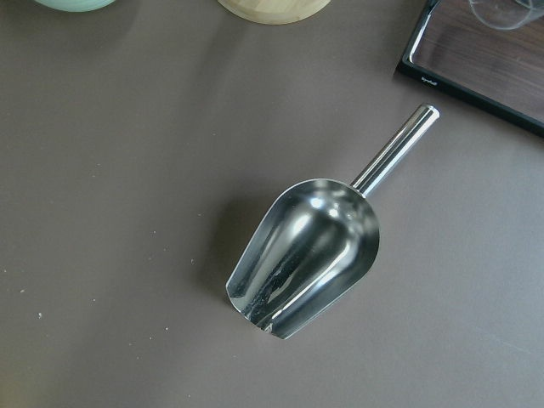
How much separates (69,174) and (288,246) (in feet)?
0.701

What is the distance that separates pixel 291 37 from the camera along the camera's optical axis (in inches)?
15.27

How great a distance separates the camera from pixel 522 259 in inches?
14.47

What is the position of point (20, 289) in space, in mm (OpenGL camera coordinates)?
(-226, -78, -351)

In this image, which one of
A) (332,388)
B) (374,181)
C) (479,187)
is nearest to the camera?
(374,181)

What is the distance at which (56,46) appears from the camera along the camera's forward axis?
0.379 m

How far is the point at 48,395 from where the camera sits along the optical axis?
1.118 ft

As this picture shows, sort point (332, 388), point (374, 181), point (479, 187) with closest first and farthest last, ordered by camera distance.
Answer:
point (374, 181), point (332, 388), point (479, 187)

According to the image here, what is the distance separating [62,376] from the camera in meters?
0.343

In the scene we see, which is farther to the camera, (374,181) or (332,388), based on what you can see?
(332,388)

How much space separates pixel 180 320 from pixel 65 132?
0.206m

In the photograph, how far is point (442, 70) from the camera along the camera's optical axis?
1.256 feet

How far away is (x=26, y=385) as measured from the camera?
341 mm

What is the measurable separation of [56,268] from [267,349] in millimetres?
203

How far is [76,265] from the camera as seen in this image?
1.164ft

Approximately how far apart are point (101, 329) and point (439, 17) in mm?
437

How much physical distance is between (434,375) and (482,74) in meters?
0.289

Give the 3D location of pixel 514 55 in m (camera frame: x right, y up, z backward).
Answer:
(0.240, 0.146, -0.388)

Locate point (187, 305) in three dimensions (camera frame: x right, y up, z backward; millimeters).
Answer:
(-77, -93, -354)

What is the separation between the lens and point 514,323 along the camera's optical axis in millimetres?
360

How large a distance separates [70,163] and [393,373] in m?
0.353

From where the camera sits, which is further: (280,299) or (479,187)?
(479,187)
